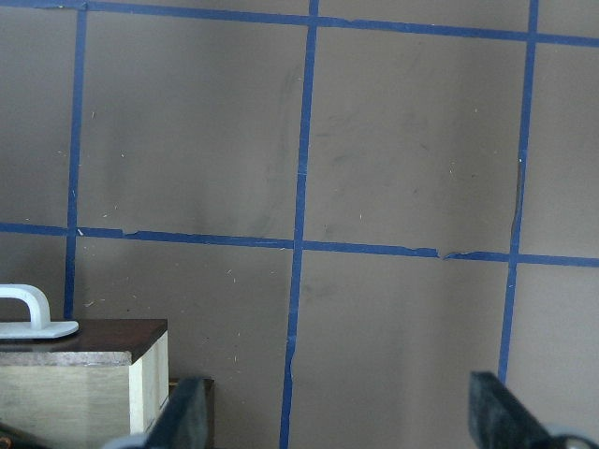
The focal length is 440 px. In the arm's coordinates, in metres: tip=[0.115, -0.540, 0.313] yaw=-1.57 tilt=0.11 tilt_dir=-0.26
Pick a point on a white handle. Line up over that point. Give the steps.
White handle: at (28, 294)
Going straight down, the gripper lands at: (307, 280)
Gap right in the image ~ -0.226 m
Gap up in the image ~ 0.008 m (measured in the arm's xy plane; from this camera angle, the point appears below the landing spot)
Image right, in the arm's axes = (cos(yaw), sin(yaw)) = (cos(-1.57), sin(-1.57)) = (0.001, -1.000)
Image up, in the arm's axes = (-sin(yaw), cos(yaw)) = (1.000, 0.001)
Move = gap right * image right + gap up * image up = -0.226 * (0.001, -1.000) + 0.008 * (1.000, 0.001) = (0.008, 0.226) m
New position = tip + move = (0.115, -0.540) + (0.008, 0.226) = (0.123, -0.314) m
Distance to move = sqrt(0.008**2 + 0.226**2) = 0.226 m
Lined up before moving (within 0.02 m)? 0.226 >= 0.02, so no
